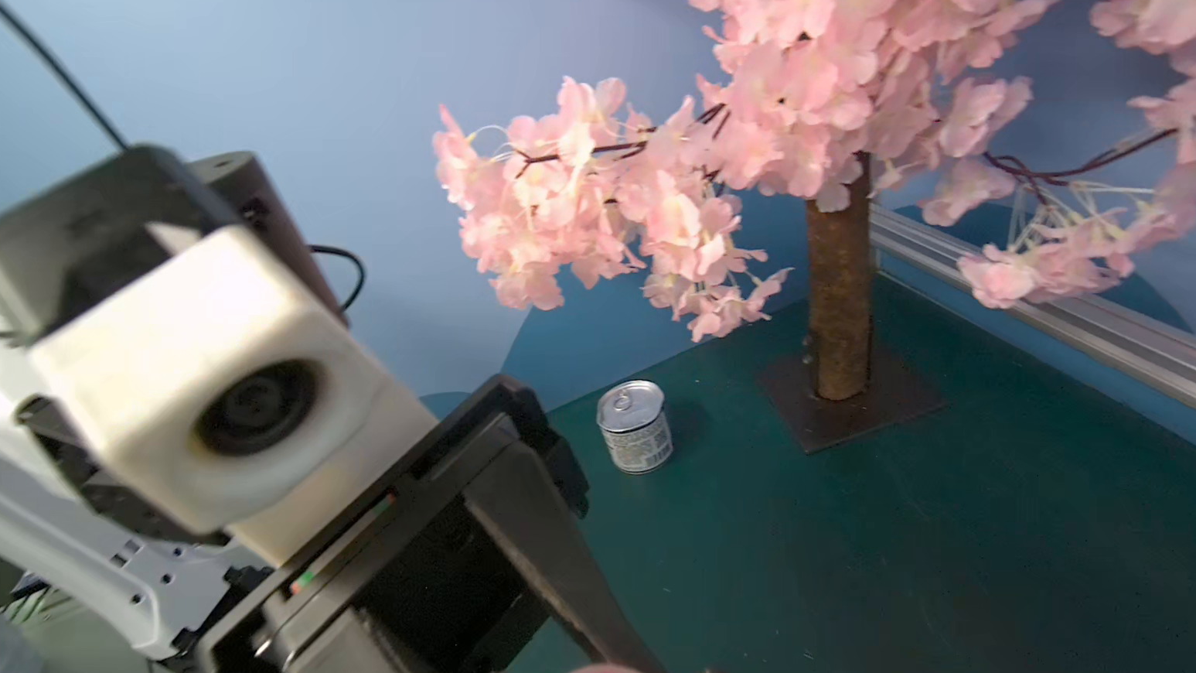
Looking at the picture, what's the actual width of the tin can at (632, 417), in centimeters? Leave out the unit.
6.8
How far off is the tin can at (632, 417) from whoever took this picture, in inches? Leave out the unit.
21.7
